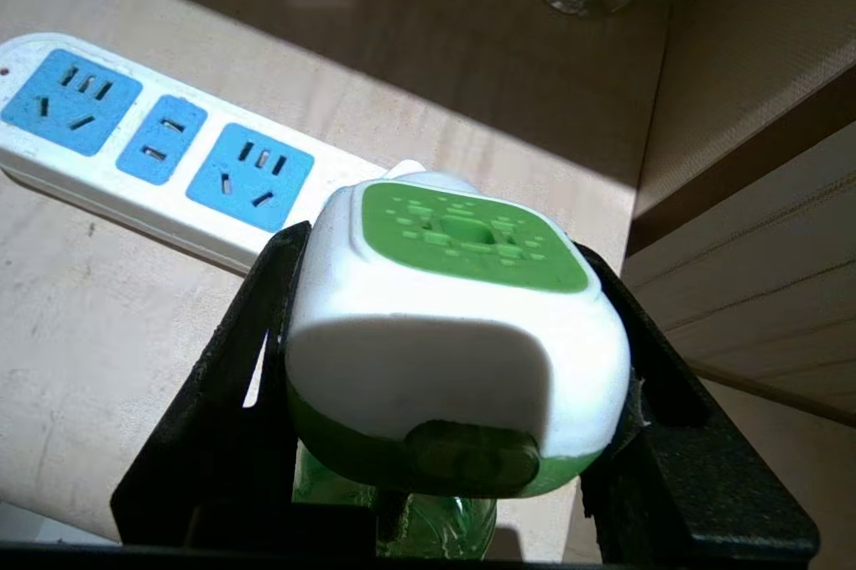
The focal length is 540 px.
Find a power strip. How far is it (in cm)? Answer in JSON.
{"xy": [98, 131], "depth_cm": 18.5}
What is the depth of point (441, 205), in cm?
9.6
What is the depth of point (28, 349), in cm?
18.6
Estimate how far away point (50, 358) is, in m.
0.186
